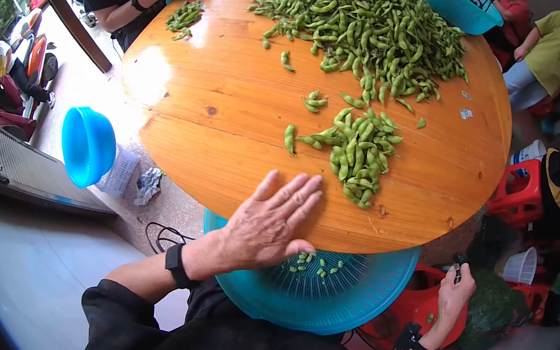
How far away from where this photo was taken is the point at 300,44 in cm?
39.6

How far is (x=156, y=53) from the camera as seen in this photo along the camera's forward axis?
39.2 centimetres

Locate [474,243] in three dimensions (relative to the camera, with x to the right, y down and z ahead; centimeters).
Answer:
(137.8, 55.4, 105.4)

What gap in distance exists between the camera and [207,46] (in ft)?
1.286

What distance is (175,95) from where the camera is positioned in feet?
1.195

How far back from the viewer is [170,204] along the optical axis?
1050mm

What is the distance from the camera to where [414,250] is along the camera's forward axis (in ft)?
1.170

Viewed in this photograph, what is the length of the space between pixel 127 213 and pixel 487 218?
2.457 metres

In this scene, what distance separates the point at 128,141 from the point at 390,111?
4.597 feet

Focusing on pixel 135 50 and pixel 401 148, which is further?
pixel 135 50

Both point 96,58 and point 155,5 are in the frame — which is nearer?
point 155,5

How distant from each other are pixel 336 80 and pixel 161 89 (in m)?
0.346

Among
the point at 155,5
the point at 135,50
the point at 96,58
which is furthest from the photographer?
the point at 96,58

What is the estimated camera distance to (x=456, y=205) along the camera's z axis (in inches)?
12.70

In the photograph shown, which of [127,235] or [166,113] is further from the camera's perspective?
[127,235]

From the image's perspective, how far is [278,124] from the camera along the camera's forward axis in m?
0.354

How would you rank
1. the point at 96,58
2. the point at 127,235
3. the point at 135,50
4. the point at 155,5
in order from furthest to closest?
the point at 96,58 → the point at 127,235 → the point at 155,5 → the point at 135,50

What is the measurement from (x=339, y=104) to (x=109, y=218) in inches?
54.96

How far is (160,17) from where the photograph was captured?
428 millimetres

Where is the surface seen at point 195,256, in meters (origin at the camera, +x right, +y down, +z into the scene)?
(-0.109, 0.107, 0.256)

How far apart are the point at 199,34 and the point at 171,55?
8.4 centimetres

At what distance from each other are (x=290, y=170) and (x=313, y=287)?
30.8 centimetres

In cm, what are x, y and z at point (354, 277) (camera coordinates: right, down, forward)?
(17.3, 24.8, 46.1)
